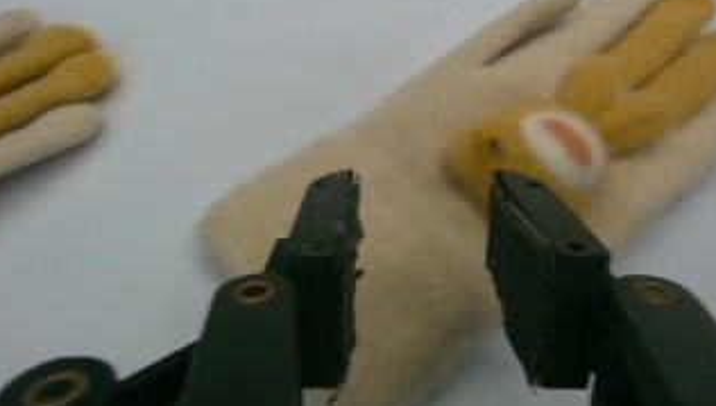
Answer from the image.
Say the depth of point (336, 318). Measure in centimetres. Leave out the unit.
7.5
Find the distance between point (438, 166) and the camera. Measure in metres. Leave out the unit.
0.149
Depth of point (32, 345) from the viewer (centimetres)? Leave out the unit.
14.0
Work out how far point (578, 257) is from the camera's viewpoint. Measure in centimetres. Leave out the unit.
6.9
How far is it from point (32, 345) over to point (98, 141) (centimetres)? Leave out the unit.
7.0
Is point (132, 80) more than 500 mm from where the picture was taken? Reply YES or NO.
NO
